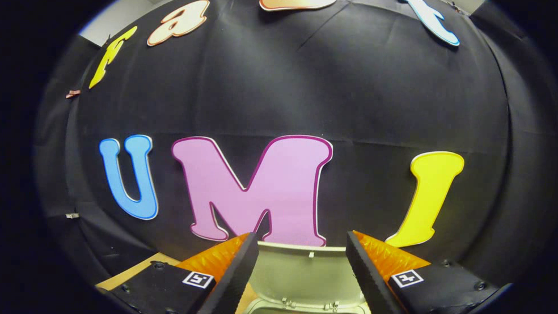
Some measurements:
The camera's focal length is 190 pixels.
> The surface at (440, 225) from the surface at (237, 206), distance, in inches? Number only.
19.4
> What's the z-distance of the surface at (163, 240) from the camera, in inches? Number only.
18.6
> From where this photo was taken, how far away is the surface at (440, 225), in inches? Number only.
11.3
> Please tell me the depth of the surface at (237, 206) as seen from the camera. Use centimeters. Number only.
35.8
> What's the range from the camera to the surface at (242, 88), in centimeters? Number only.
31.6
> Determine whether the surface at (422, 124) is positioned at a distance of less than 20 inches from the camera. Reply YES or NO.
YES
